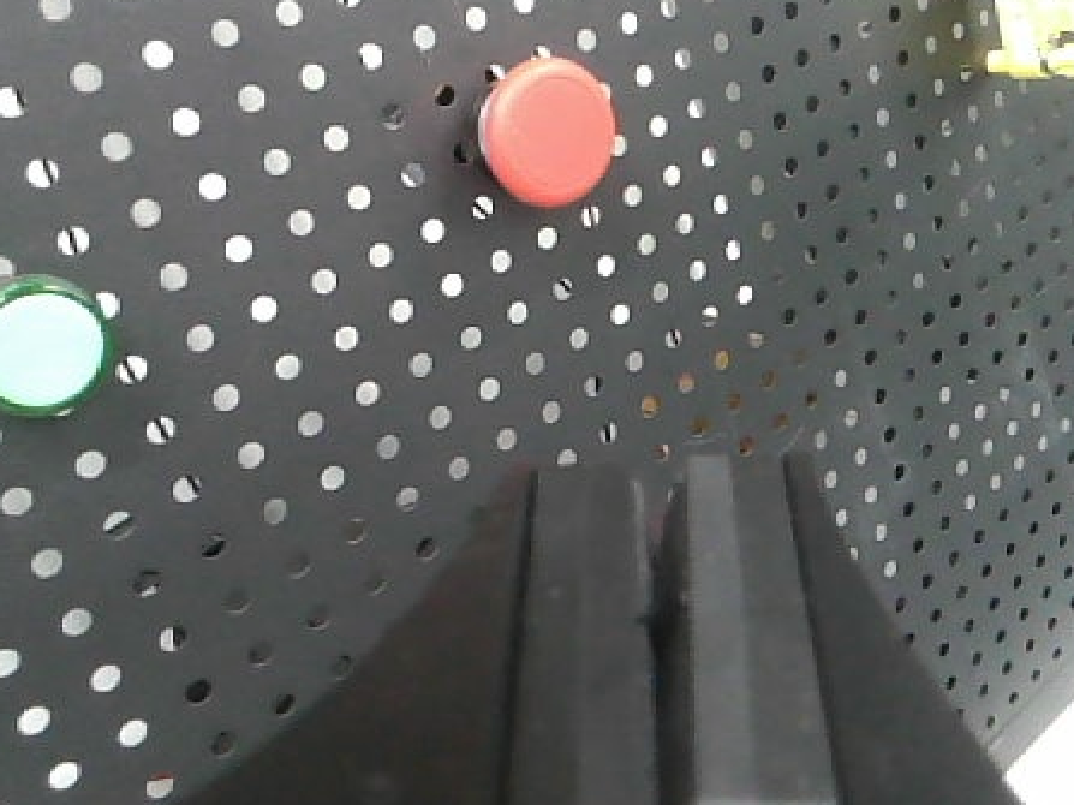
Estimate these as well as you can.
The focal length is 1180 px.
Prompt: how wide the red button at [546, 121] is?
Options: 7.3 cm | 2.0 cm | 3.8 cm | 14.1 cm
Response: 3.8 cm

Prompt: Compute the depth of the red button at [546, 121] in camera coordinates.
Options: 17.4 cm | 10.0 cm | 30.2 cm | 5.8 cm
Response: 30.2 cm

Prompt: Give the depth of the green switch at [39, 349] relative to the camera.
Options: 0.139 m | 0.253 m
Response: 0.253 m

